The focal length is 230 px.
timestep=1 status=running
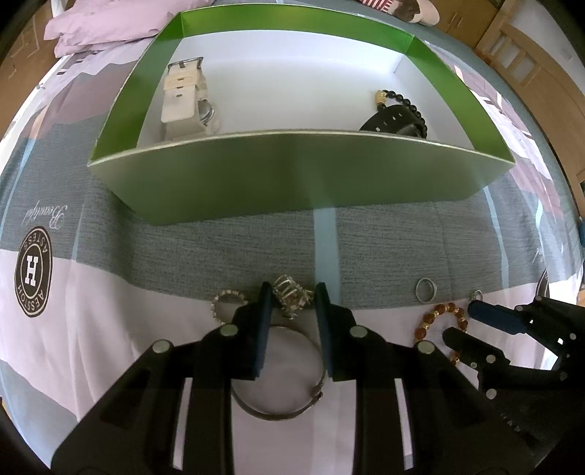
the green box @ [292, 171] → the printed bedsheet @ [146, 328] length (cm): 11.8
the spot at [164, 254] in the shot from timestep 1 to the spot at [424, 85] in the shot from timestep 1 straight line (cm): 30.5
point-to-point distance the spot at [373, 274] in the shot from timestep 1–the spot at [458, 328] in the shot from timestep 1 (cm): 9.5
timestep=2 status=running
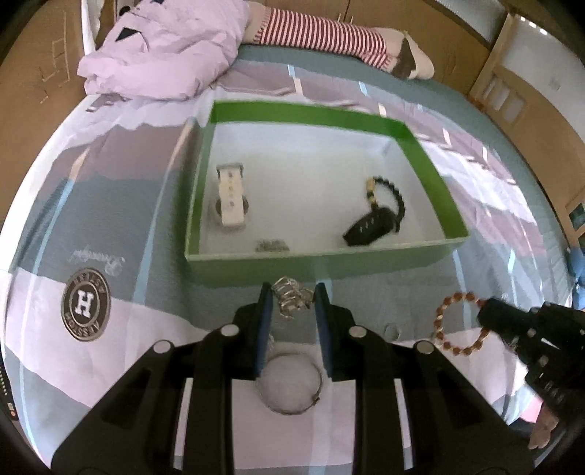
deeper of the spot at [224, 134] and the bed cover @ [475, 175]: bed cover @ [475, 175]
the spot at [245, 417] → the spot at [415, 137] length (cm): 38.6
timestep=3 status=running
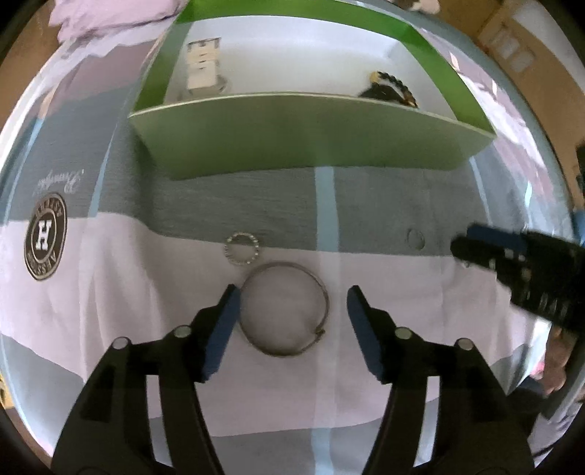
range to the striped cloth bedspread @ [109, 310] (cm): 9.4
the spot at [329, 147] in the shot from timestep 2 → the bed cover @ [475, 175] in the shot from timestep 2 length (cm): 40.0
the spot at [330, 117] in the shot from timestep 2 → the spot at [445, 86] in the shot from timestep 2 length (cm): 140.6
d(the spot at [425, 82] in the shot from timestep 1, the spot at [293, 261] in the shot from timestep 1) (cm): 25.3
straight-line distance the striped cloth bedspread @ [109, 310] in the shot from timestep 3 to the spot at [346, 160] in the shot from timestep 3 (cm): 19.0
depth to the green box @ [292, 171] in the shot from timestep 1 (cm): 9.6
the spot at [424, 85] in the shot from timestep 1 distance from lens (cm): 18.8
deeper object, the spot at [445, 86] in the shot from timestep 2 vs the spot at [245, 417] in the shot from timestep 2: spot at [445, 86] in the shot from timestep 2
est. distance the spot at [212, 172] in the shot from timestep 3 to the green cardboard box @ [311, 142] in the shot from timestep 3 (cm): 6.9
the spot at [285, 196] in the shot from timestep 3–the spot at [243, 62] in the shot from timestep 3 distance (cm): 16.2
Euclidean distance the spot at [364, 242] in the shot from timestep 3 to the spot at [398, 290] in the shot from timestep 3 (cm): 4.5
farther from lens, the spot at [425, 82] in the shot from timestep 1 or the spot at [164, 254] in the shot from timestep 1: spot at [425, 82] in the shot from timestep 1
